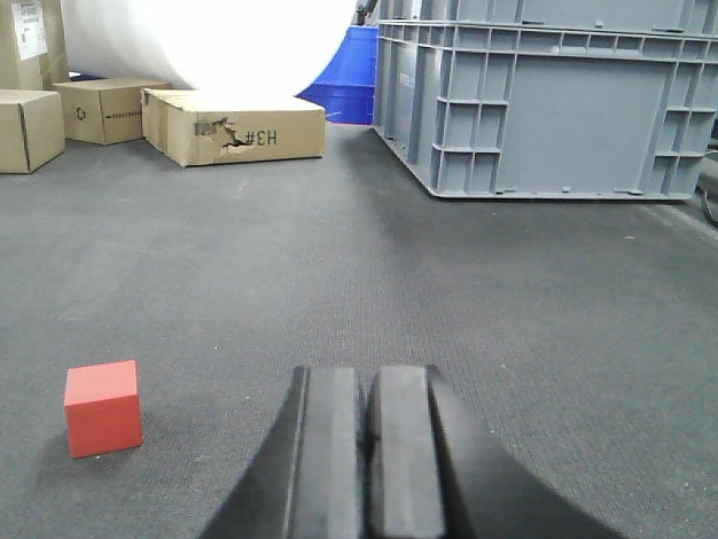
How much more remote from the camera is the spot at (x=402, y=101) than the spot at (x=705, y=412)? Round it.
25in

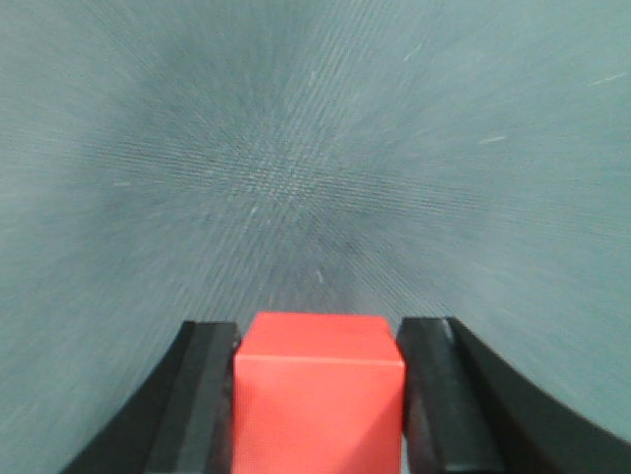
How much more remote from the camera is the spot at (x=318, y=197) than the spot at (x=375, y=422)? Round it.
2in

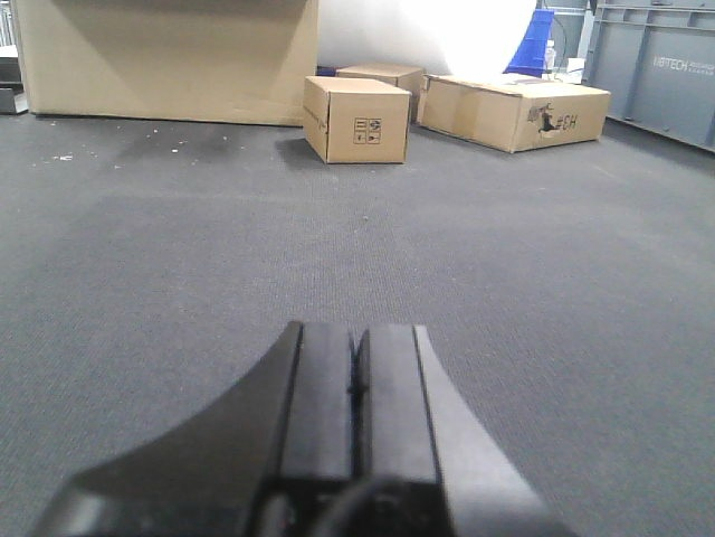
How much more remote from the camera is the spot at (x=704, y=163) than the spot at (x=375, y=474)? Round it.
31in

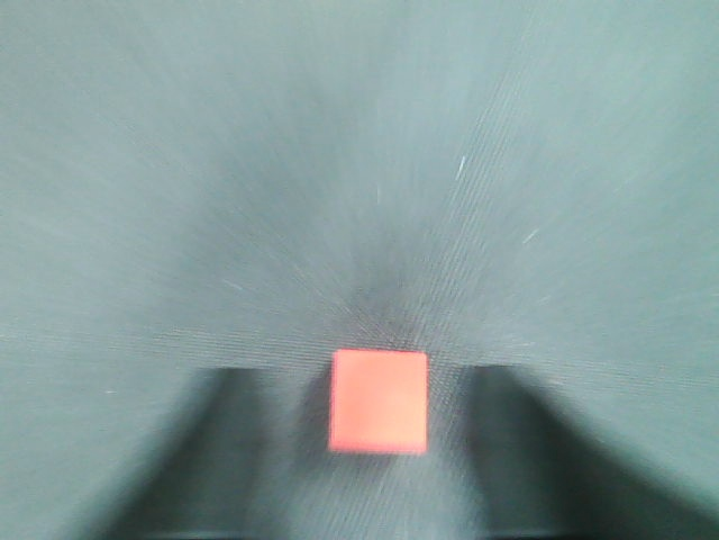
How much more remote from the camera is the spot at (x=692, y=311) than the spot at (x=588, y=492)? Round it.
8in

